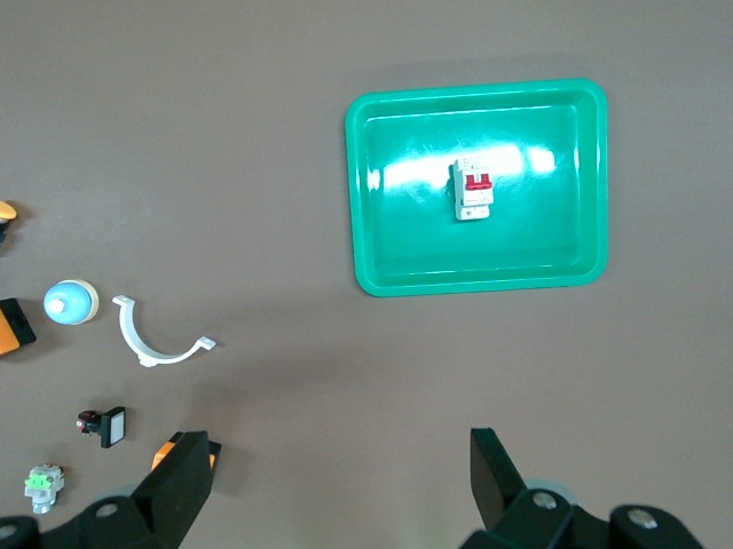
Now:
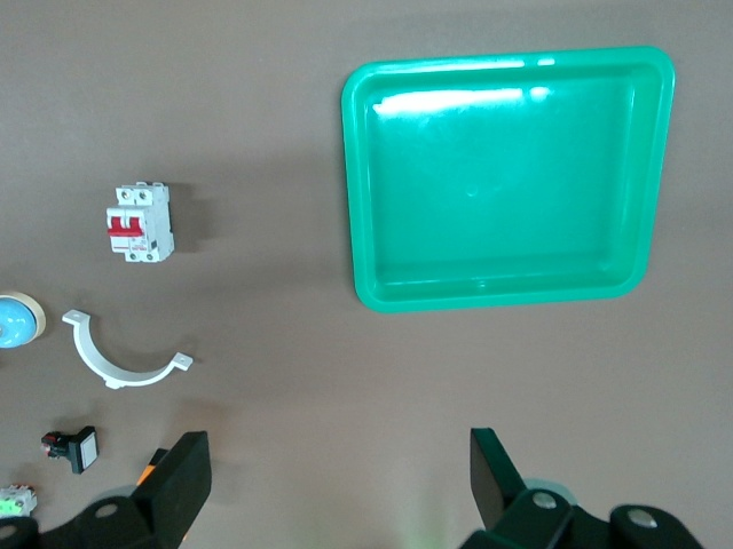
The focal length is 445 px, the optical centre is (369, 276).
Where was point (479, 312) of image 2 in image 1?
[465, 302]
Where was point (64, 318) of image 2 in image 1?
[114, 299]
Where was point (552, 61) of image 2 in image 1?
[508, 90]
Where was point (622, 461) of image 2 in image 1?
[616, 460]
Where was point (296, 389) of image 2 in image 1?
[303, 374]
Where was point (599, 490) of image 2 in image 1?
[597, 488]
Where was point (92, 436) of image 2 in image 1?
[121, 415]
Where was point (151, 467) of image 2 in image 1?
[170, 442]
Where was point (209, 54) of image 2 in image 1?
[247, 93]
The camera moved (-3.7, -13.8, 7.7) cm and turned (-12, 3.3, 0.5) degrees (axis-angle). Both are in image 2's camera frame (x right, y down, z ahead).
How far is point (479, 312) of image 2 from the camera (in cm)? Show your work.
Match in image 1: (465, 302)
Lens distortion: small
With the camera's turn undone = (465, 302) rotated by (12, -3.3, -0.5) degrees = (439, 208)
Disparity in y = 208 - 312 = -104 px
Pixels from centre = 208 - 276 = -68 px
Depth = (focal length · move down - pixels from centre · move ahead) / disparity = (445 · (-13.8) - (-68) · 7.7) / (-104) = (-6141 - (-523.6)) / (-104) = -5617.4 / (-104) = 54.0 cm
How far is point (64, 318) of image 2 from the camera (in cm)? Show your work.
Match in image 1: (114, 299)
Lens distortion: small
With the camera's turn undone = (114, 299) rotated by (12, -3.3, -0.5) degrees = (75, 207)
Disparity in y = 207 - 318 = -111 px
Pixels from centre = 207 - 276 = -69 px
Depth = (focal length · move down - pixels from centre · move ahead) / disparity = (445 · (-13.8) - (-69) · 7.7) / (-111) = (-6141 - (-531.3)) / (-111) = -5609.7 / (-111) = 50.5 cm
